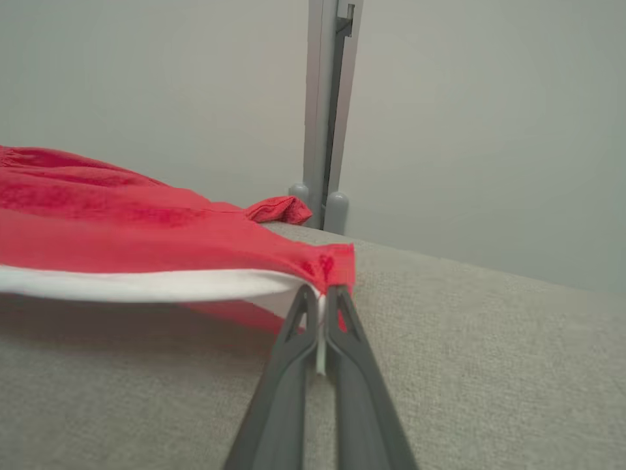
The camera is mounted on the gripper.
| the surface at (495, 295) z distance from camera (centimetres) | 22.0 |
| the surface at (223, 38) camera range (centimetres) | 48.4 |
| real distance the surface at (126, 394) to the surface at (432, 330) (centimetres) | 16.5 |
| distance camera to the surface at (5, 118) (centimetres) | 68.9 |
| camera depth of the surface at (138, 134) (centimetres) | 61.8 |
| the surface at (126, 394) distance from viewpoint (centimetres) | 14.1 |
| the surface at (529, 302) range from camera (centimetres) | 21.7 |
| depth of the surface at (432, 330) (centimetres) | 18.8 |
